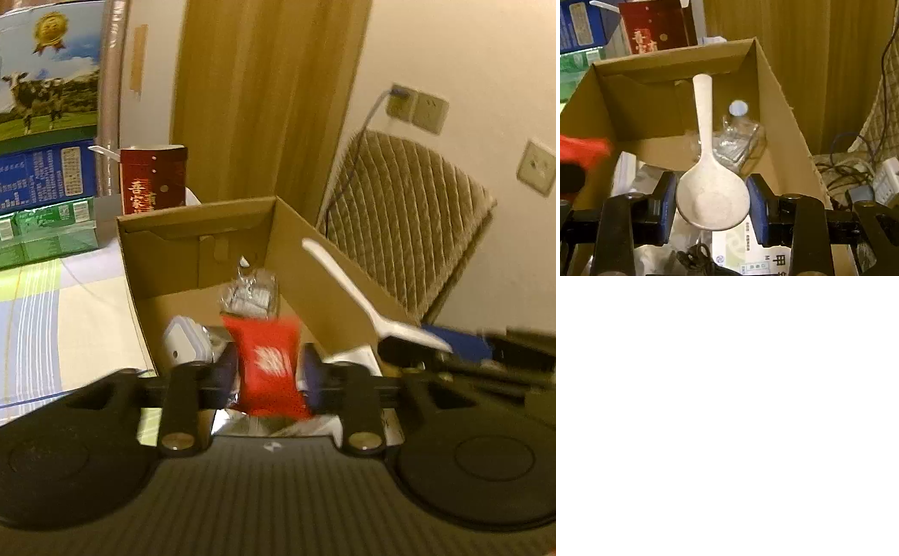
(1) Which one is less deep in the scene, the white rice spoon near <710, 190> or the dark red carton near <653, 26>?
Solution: the white rice spoon
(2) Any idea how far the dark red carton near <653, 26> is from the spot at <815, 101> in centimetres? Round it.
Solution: 56 centimeters
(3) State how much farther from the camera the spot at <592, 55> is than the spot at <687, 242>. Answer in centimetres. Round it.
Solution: 24 centimeters
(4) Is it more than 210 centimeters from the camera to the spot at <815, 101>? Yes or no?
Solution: no
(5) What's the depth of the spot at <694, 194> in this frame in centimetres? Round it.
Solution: 15 centimeters
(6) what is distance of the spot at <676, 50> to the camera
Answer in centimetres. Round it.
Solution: 40 centimeters
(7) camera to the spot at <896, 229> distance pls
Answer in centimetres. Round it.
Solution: 8 centimeters
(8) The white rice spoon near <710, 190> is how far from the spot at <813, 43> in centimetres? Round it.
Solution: 74 centimeters
